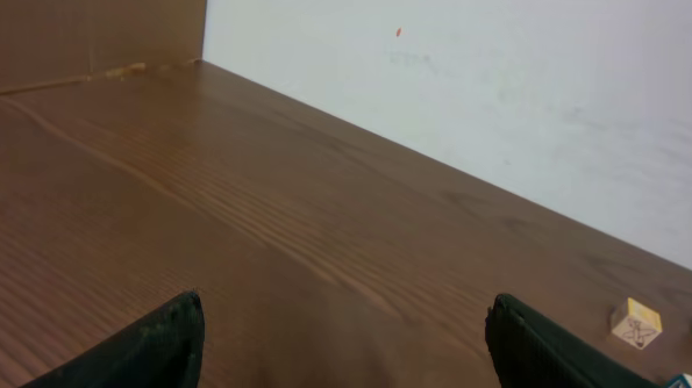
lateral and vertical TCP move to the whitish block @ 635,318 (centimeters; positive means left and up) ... [-28.2, -21.1]
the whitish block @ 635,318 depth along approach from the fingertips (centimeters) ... 19.8
